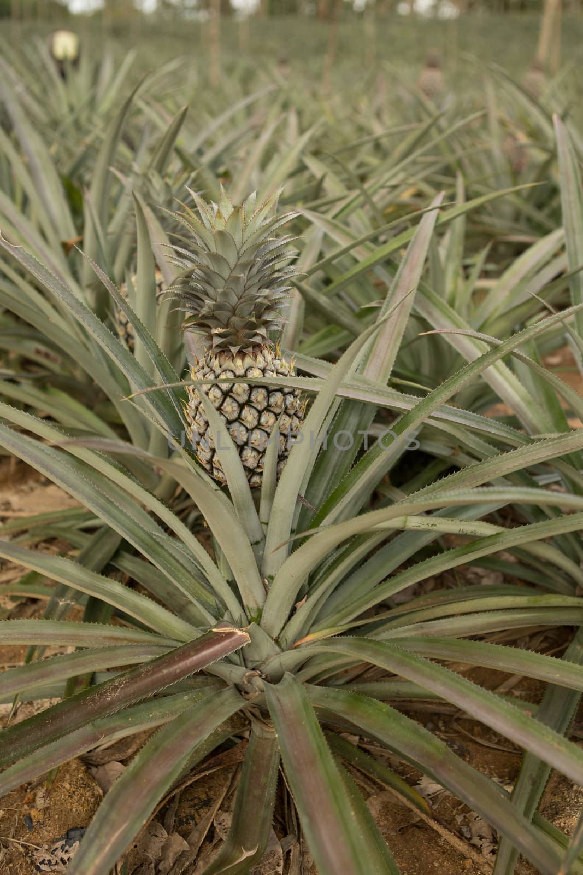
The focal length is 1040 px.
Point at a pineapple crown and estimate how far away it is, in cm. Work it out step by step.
Pixel: (233, 272)
Opposite edges: (221, 186), (231, 354)
Span in pixels = √((231 − 221)² + (354 − 186)²) = 168 px
Physical span ≈ 15.8 cm
Depth = focal length × physical span / span in pixels = 1040 × 15.8 / 168 = 97.8 cm
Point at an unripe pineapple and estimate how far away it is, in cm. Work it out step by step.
Pixel: (237, 328)
Opposite edges: (224, 194), (250, 483)
Span in pixels = √((250 − 224)² + (483 − 194)²) = 290 px
Physical span ≈ 27.5 cm
Depth = focal length × physical span / span in pixels = 1040 × 27.5 / 290 = 98.6 cm
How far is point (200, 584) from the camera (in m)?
1.027
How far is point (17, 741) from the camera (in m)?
0.869
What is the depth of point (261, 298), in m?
0.967
